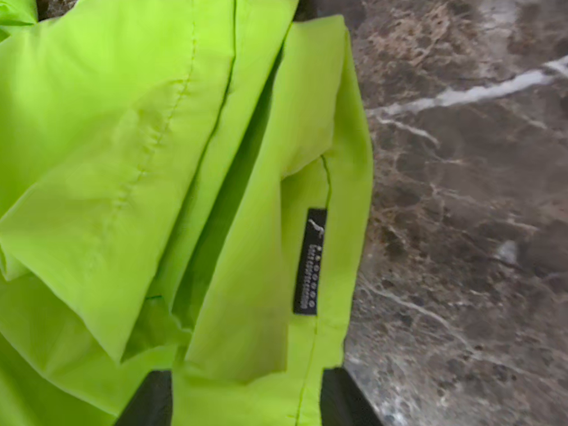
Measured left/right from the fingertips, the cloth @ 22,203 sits eight centimetres left.
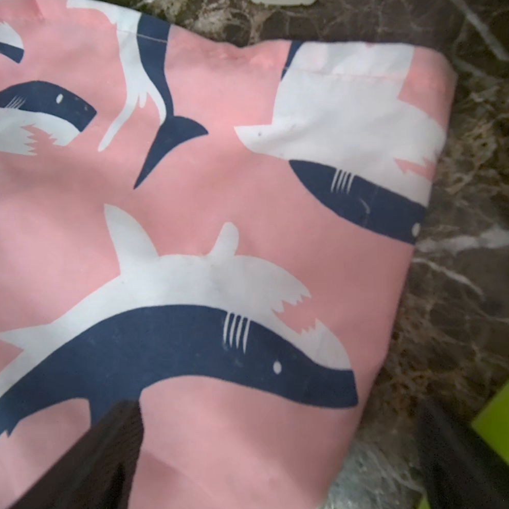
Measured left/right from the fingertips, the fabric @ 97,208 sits eight centimetres left.
